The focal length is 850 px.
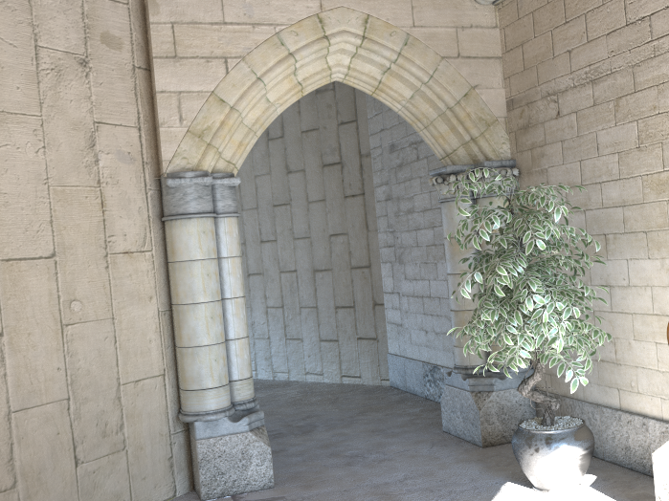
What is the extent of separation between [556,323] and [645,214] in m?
0.78

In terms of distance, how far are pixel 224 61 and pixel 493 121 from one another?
5.53 feet

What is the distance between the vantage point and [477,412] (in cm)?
511

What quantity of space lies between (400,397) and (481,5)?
333 centimetres

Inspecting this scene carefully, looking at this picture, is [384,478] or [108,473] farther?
[384,478]

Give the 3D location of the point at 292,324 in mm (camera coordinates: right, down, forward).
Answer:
(-418, 742, 8536)

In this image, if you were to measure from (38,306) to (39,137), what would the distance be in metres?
0.80

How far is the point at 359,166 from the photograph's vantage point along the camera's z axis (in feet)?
25.5

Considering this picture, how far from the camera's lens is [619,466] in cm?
440

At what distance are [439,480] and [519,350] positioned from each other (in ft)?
3.43

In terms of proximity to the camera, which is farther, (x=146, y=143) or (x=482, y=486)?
(x=146, y=143)

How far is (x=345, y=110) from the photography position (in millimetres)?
7842

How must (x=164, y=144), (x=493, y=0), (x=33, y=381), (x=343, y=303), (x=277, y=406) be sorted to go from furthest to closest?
(x=343, y=303)
(x=277, y=406)
(x=493, y=0)
(x=164, y=144)
(x=33, y=381)

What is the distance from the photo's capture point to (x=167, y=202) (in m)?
4.64

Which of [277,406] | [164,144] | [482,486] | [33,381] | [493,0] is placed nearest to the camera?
[33,381]

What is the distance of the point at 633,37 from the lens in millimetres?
4023

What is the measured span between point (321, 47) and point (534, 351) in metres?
2.14

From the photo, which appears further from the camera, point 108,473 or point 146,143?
point 146,143

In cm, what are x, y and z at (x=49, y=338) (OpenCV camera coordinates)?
(-134, 42, 408)

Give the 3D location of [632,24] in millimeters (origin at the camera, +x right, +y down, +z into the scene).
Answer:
(1441, -1097, 4021)

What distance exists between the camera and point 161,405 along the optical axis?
4.67 metres

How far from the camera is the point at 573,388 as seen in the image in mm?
3694

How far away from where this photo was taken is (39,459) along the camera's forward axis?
3.98 m
